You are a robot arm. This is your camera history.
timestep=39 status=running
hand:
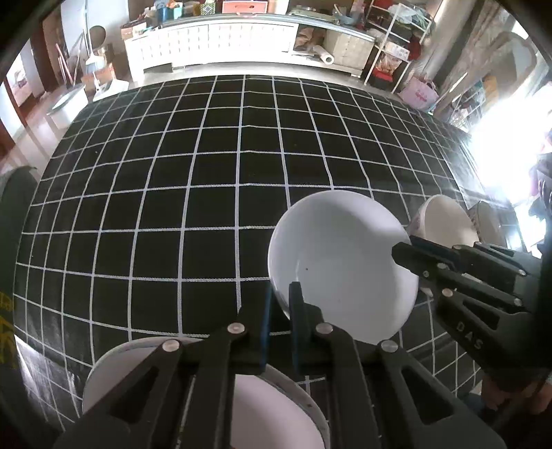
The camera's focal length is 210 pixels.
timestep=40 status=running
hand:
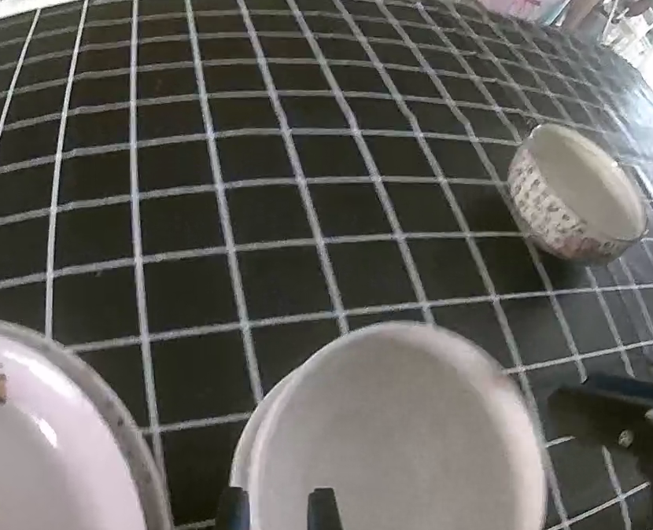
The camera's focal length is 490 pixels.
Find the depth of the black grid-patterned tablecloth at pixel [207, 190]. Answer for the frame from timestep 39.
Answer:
Approximately 8.1 inches.
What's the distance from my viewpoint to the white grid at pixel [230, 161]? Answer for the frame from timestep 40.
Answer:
Approximately 12.1 inches.
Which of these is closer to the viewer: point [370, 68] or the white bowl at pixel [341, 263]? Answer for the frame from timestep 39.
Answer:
The white bowl at pixel [341, 263].
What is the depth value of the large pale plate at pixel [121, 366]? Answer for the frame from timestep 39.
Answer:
Approximately 4.1 inches.
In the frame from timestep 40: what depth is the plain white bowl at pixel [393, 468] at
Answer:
Approximately 5.6 inches.
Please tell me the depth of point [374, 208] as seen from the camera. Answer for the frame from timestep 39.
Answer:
Approximately 6.2 inches.
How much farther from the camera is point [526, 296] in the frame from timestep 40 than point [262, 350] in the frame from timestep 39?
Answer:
9.2 inches.
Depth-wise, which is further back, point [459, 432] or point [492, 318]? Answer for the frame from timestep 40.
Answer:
Point [492, 318].
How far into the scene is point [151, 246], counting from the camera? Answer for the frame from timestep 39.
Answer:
Approximately 6.8 inches.
